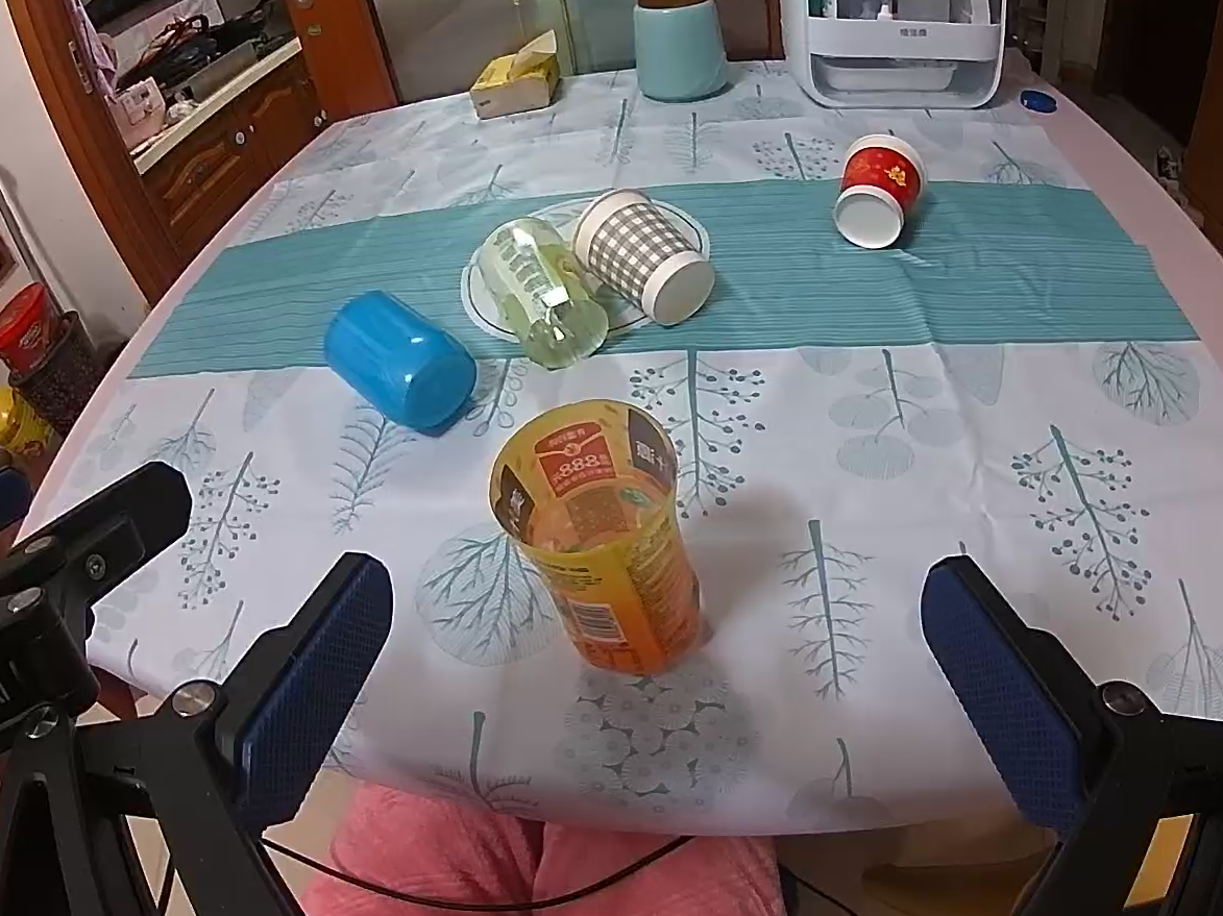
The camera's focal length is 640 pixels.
- From the camera's viewpoint, on which side of the green cup at (542,293) is the red paper cup at (881,189) located: right or left?
[A] left
[B] right
- B
- As the camera sees it, on which side, left or right, is the grey checked paper cup at (643,260) free to be touched without a sideways swipe also catching the blue cup at (398,361)?
[A] left
[B] right
- B
- Dragging a cursor across the photo from the right edge to the left edge, which would it pass first, the grey checked paper cup at (643,260) or the blue cup at (398,361)?
[A] the grey checked paper cup
[B] the blue cup
- A
- Putting the green cup at (542,293) into the spot the red paper cup at (881,189) currently occupies means moving it which way in the image, right or left?
[A] left
[B] right
- B
